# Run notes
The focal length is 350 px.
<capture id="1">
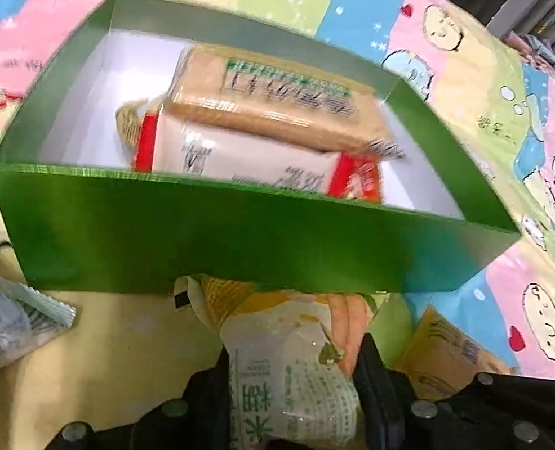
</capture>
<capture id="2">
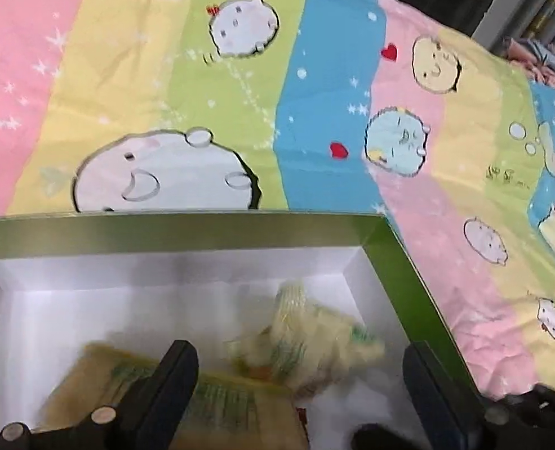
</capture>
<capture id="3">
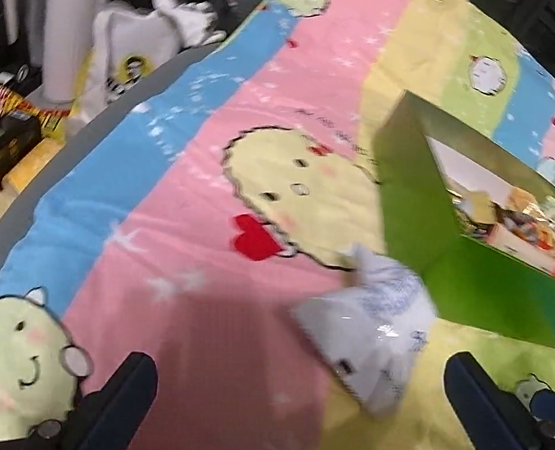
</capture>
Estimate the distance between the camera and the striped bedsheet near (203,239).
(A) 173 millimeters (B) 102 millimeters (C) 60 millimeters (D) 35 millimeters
(A) 173 millimeters
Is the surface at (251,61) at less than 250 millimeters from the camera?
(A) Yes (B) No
(B) No
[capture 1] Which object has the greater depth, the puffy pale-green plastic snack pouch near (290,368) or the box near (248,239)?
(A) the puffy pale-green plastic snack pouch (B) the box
(B) the box
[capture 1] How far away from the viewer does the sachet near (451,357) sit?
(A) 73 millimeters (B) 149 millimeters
(B) 149 millimeters
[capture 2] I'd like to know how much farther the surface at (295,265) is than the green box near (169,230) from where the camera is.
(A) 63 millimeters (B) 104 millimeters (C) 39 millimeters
(A) 63 millimeters
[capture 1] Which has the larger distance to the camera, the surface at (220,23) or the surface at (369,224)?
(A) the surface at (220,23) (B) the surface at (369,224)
(A) the surface at (220,23)
